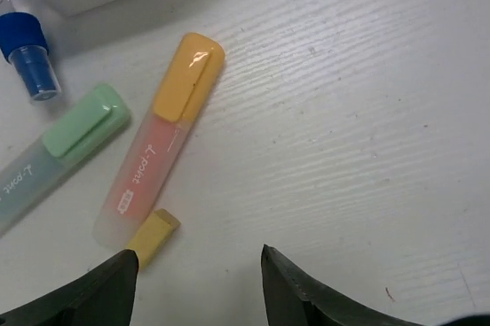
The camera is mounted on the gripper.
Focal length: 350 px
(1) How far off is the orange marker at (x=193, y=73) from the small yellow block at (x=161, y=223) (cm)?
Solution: Approximately 7.5 centimeters
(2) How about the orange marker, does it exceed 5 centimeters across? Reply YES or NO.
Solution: NO
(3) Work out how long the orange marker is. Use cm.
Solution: Approximately 12.1 centimeters
